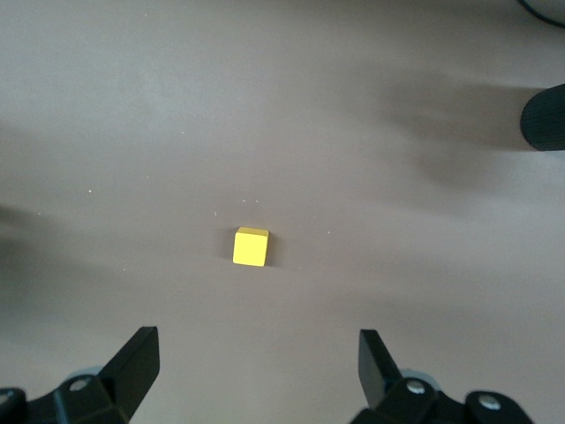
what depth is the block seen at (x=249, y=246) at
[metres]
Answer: 0.54 metres
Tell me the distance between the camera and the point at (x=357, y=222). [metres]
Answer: 0.57 metres
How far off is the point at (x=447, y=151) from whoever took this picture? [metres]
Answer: 0.54 metres
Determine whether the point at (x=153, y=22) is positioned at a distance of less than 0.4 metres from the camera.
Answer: No
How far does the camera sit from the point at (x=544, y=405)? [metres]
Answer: 0.60 metres
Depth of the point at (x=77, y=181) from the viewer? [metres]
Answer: 0.58 metres
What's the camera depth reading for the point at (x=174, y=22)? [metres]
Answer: 0.53 metres
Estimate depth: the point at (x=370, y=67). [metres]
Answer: 0.53 metres
